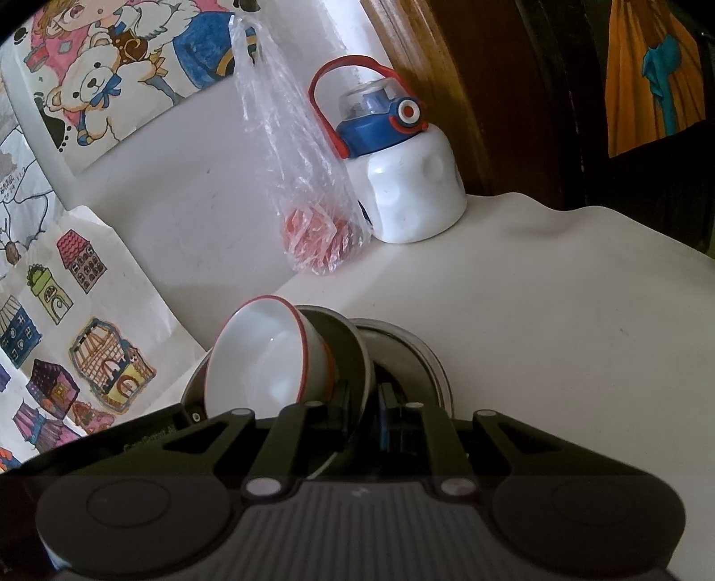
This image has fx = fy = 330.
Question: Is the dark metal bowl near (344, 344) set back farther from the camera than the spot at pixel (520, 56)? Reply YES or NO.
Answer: NO

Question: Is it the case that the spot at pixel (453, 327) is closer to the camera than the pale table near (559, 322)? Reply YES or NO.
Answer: NO

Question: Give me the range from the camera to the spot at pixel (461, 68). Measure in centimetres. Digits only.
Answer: 26.4

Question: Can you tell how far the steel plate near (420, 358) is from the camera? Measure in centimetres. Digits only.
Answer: 16.8

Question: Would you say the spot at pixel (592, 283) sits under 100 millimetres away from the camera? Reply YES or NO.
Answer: NO

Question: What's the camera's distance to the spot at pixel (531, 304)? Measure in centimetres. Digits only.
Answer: 20.8

